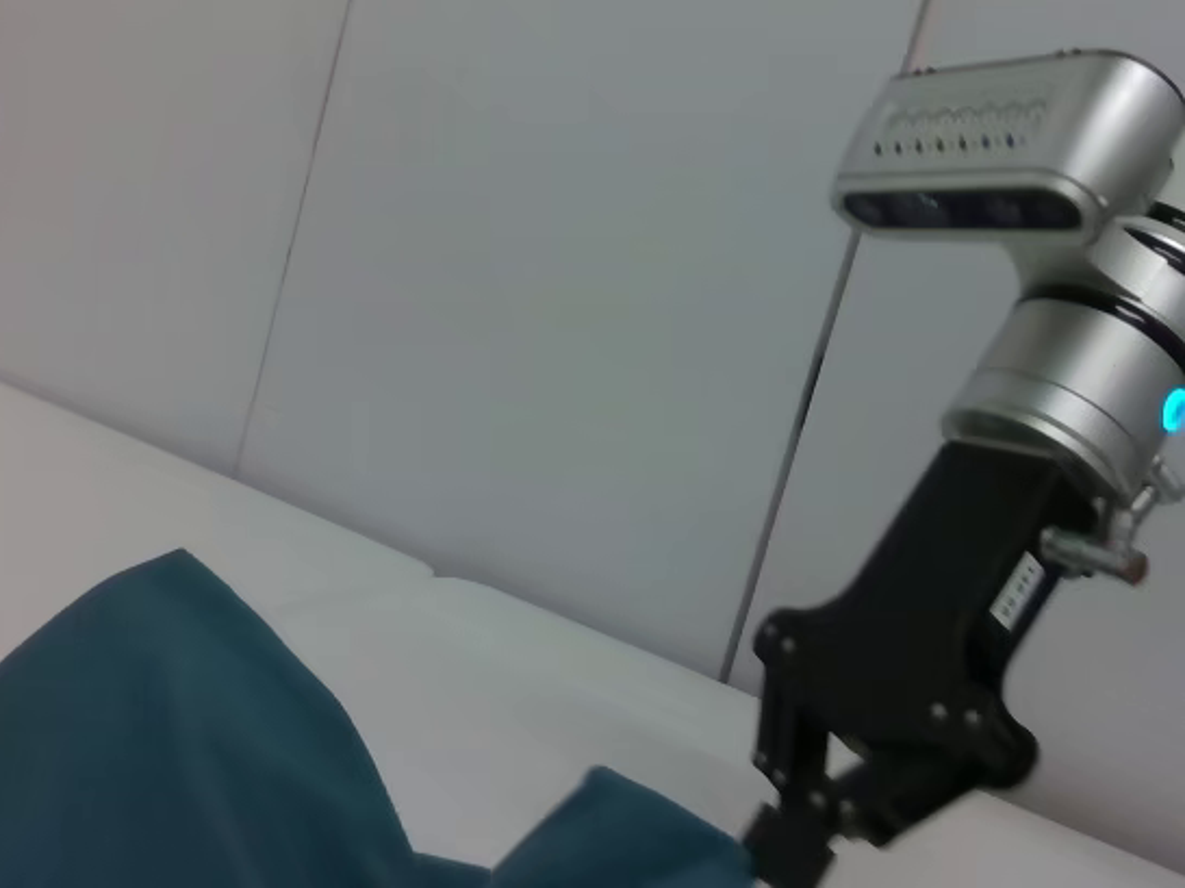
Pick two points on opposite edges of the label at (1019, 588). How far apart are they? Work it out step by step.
Actual span ≈ 2.2 cm
Edge pixels: (999, 622), (1037, 559)
Span in pixels = √((1037 − 999)² + (622 − 559)²) = 74 px
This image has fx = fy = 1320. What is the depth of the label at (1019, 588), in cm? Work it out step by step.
Depth = focal length × actual span / span in pixels = 1320 × 2.2 / 74 = 39.2 cm
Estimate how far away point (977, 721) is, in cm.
36.7
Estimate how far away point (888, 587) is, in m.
0.40
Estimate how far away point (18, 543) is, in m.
0.71
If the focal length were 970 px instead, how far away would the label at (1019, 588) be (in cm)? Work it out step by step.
Depth = focal length × actual span / span in pixels = 970 × 2.2 / 74 = 28.8 cm
